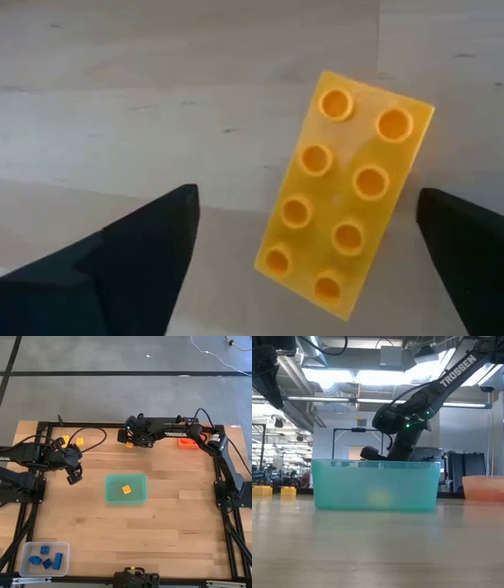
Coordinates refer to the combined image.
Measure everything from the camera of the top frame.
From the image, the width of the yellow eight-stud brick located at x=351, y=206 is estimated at 3.1 centimeters.
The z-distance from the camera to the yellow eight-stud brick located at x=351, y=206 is 9.7 centimeters.
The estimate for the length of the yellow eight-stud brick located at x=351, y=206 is 6.2 centimeters.
